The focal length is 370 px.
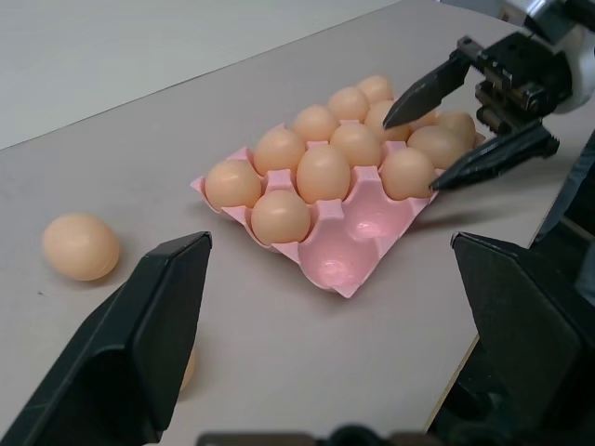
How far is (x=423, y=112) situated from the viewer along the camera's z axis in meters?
0.291

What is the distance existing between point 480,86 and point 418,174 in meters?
0.103

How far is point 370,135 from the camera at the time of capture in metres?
0.273

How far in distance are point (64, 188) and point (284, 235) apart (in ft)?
0.594

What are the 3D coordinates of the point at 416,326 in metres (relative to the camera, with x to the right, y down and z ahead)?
(0.071, 0.061, 0.220)

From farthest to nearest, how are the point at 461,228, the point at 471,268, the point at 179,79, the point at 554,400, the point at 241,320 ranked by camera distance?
1. the point at 179,79
2. the point at 461,228
3. the point at 241,320
4. the point at 471,268
5. the point at 554,400

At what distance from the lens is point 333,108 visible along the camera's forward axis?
314 millimetres

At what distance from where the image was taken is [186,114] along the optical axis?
1.167 ft

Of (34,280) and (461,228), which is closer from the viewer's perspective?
(34,280)

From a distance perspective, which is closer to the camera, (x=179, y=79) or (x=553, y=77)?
(x=553, y=77)

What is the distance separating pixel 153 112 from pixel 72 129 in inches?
2.87

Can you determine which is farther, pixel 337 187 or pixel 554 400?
pixel 337 187

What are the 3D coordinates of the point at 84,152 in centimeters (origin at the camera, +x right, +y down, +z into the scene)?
(-18.0, -6.0, 30.5)

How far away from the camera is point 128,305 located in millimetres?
65

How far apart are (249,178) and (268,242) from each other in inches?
1.96

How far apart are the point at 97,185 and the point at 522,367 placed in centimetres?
29.3

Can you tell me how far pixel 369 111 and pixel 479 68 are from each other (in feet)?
0.280

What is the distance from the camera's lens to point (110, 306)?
0.215ft

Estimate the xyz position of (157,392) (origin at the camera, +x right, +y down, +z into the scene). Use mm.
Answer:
(-26, 31, 66)

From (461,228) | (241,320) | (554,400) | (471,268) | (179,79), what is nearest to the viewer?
(554,400)

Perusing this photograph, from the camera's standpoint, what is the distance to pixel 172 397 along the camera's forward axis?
0.073 m

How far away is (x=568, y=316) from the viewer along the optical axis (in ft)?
0.205

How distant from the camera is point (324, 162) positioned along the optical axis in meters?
0.249
